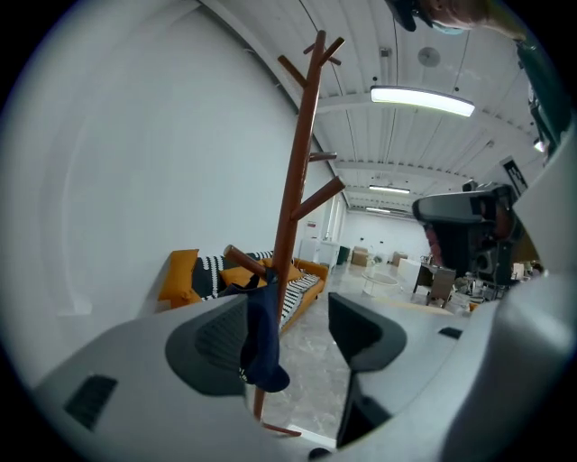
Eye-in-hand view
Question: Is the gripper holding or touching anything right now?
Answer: A dark blue fabric item is at the gripper's left finger, but I can't tell for sure whether it's being held.

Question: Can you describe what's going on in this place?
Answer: This is a wide-angle view of a large indoor room with white walls, a pale ceiling and long strip lights. A wooden stand with pegs rises in front of the gripper, with a dark blue item hanging low on it. Behind it is an orange sofa with black-and-white patterned fabric, and more furniture stands farther back.

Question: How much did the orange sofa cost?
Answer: The photo can't tell me that.

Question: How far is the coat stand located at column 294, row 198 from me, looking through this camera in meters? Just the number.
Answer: 0.211

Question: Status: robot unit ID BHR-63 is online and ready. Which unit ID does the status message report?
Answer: BHR-63

